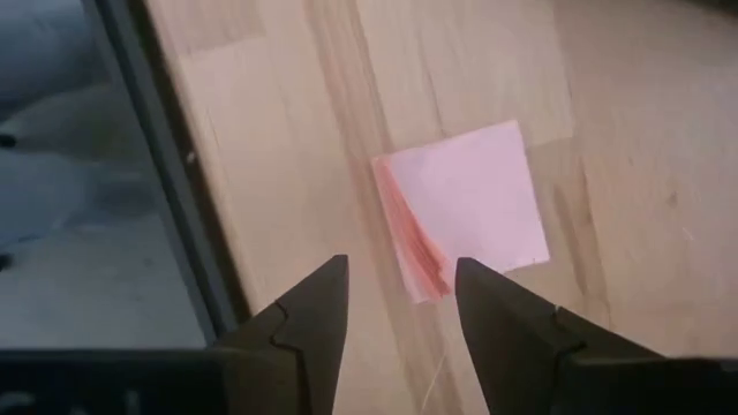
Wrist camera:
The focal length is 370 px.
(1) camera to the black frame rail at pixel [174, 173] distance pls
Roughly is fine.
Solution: Approximately 18 cm.
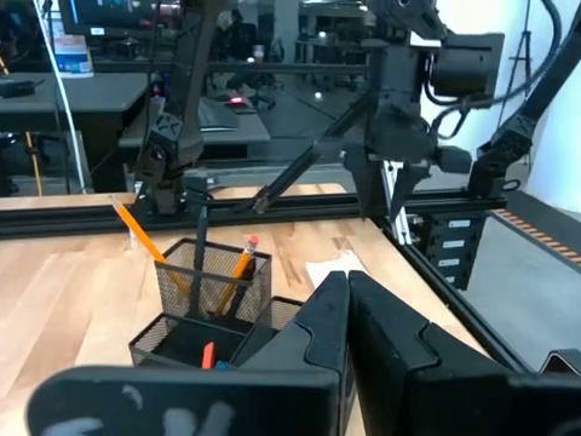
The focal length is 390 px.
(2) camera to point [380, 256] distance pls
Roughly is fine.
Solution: Approximately 60 cm.
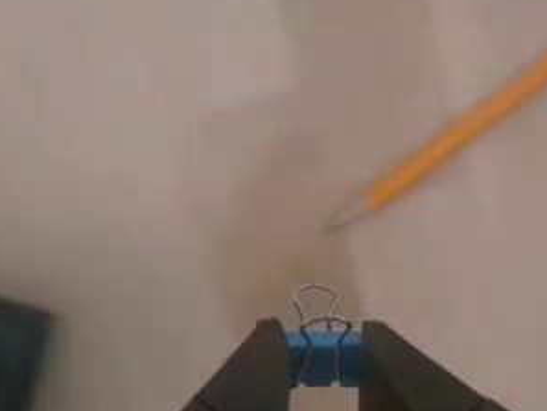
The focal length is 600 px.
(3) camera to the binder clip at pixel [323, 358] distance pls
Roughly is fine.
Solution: Approximately 10 cm.
